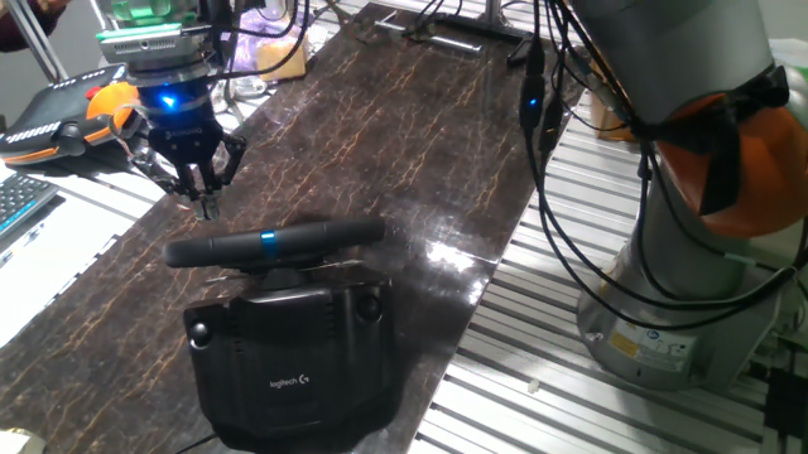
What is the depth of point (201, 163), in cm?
68.7
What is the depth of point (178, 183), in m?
0.705
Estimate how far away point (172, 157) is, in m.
0.677
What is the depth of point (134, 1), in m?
0.575
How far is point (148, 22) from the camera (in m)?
0.601
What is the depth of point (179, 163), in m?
0.683
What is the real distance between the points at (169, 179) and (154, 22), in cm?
19.3
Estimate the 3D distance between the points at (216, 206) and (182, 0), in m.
0.242
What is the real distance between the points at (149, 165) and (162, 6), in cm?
18.7
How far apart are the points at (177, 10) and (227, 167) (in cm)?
18.2
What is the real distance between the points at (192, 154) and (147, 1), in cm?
17.6
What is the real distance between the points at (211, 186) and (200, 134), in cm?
6.5
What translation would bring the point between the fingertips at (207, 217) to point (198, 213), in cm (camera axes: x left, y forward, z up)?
0.6, -1.5, 0.4
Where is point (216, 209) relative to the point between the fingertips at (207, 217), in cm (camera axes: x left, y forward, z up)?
-1.4, -1.0, 0.9
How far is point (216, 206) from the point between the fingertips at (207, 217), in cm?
2.4
